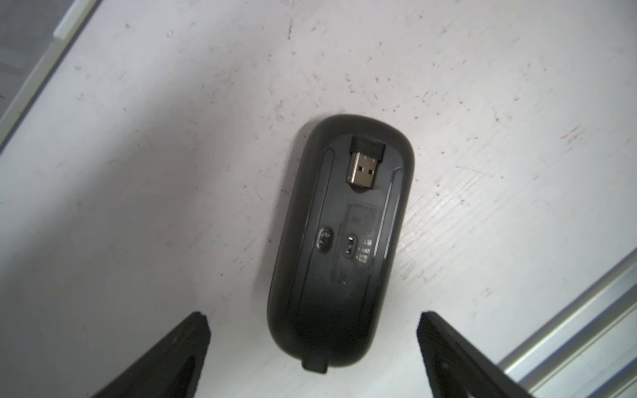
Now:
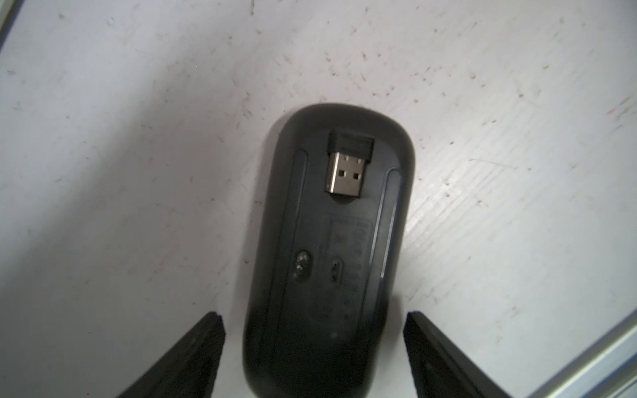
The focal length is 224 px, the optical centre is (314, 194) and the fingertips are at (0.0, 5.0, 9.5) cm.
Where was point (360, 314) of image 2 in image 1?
[368, 280]
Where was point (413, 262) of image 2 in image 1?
[408, 248]
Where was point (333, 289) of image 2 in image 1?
[348, 259]
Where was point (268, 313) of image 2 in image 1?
[295, 276]
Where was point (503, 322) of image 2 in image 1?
[478, 300]
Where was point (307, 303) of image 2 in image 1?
[327, 269]
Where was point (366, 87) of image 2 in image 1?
[377, 104]
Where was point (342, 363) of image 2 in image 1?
[352, 318]
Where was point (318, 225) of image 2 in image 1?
[339, 208]
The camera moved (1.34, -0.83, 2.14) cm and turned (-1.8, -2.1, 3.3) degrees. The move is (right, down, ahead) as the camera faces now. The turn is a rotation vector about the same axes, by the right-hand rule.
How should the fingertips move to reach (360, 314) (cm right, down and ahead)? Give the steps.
Same point in image 1: (368, 280)
Lens distortion: small
Corrected for the turn = (368, 280) rotated by (1.8, 2.1, -3.3) degrees = (381, 269)
Disparity in y = 269 - 314 = -45 px
Pixels from centre = 269 - 194 = 75 px
Depth = (focal length × move down - pixels from centre × move ahead) / disparity = (224 × (-0.83) - 75 × 2.14) / (-45) = (-185.92 - 160.5) / (-45) = -346.42 / (-45) = 7.7 cm
Right of the camera ≈ 1.6 cm
Down from the camera ≈ 3.9 cm
Offset = (right, down, depth) - fingertips = (1.6, 3.9, 7.7) - (0.0, 5.0, 9.5) = (1.6, -1.1, -1.8) cm
Would the fingertips close on that exact spot? no
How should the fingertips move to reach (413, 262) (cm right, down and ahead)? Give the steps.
Same point in image 1: (408, 248)
Lens distortion: small
Corrected for the turn = (408, 248) rotated by (1.8, 2.1, -3.3) degrees = (420, 236)
Disparity in y = 236 - 262 = -26 px
Pixels from centre = 236 - 194 = 42 px
Depth = (focal length × move down - pixels from centre × move ahead) / disparity = (224 × (-0.83) - 42 × 2.14) / (-26) = (-185.92 - 89.88) / (-26) = -275.8 / (-26) = 10.6 cm
Right of the camera ≈ 4.7 cm
Down from the camera ≈ 3.0 cm
Offset = (right, down, depth) - fingertips = (4.7, 3.0, 10.6) - (0.0, 5.0, 9.5) = (4.7, -2.0, 1.1) cm
Would the fingertips close on that exact spot? no
